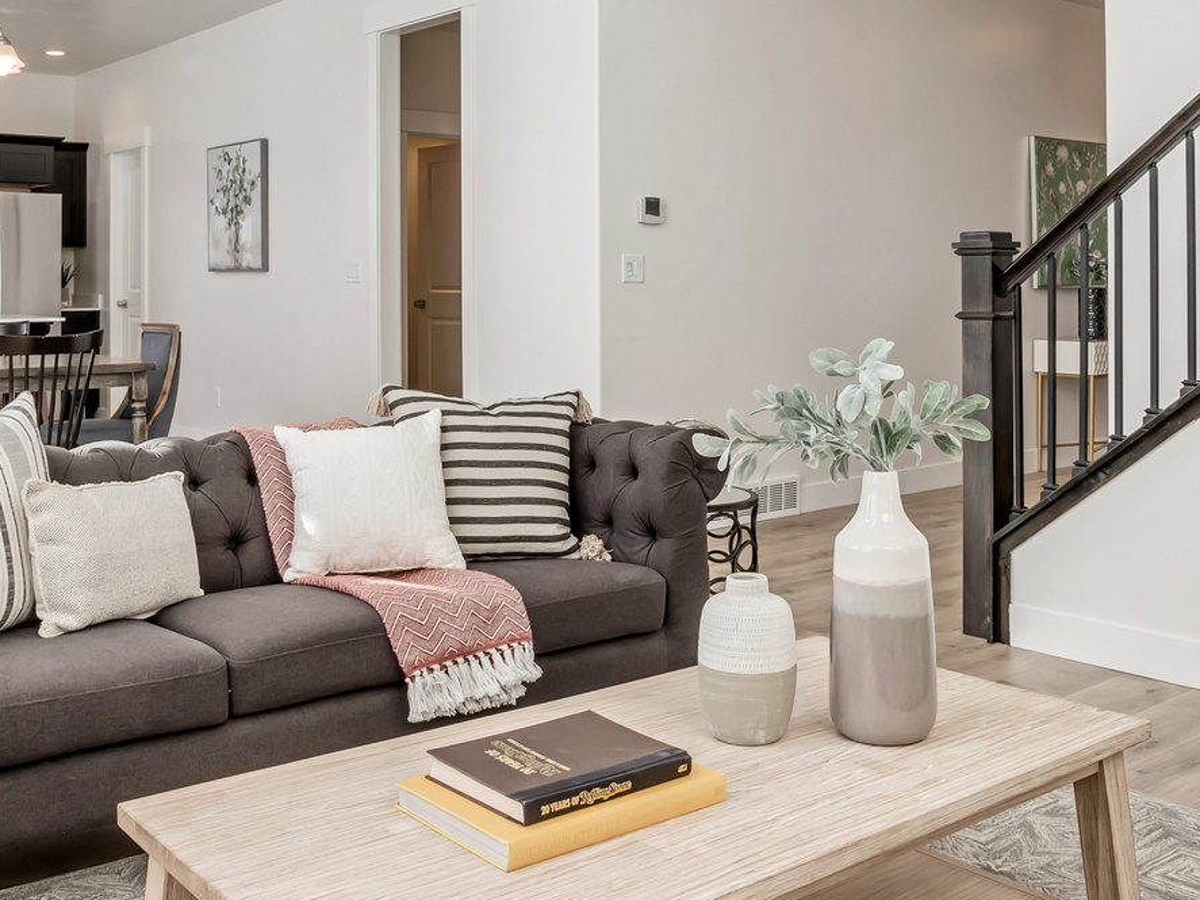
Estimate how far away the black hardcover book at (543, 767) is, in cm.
182.6
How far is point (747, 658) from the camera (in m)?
2.035
